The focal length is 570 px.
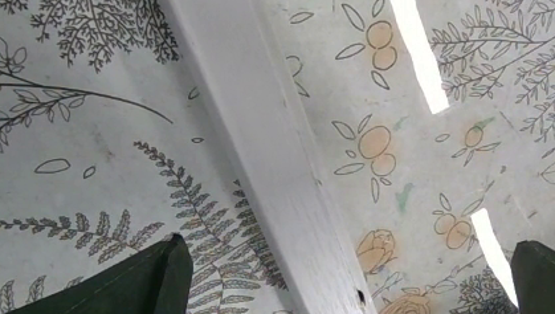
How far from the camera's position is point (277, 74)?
0.551 feet

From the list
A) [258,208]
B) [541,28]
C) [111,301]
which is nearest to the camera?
[111,301]

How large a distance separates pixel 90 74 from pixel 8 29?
0.069 feet

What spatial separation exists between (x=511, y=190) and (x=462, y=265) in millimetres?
38

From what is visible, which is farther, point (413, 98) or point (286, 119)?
point (413, 98)

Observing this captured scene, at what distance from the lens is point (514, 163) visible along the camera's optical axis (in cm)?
22.2

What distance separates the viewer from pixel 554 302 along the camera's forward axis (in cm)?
11.0

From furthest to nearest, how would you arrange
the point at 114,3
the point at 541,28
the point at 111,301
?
the point at 541,28 → the point at 114,3 → the point at 111,301

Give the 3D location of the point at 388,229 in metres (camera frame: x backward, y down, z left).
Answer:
(-0.211, 0.028, -0.042)

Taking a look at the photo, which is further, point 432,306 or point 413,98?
point 432,306

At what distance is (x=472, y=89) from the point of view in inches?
7.96

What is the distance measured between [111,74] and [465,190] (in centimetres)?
13.5

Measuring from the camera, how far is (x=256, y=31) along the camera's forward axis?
6.39 inches

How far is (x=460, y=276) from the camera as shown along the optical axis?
0.762 feet

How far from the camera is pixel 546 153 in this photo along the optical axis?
0.740 feet

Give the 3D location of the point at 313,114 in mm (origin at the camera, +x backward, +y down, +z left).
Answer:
(-185, -14, -12)

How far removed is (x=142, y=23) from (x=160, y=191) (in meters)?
0.049

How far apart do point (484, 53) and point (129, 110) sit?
0.400ft

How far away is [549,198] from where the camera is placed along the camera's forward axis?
9.24 inches

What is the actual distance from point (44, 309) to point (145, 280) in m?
0.025

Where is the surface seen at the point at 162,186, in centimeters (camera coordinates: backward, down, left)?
(-17.7, 0.9, 3.4)

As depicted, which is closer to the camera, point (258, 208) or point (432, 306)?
point (258, 208)

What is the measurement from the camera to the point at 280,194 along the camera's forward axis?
17.5cm
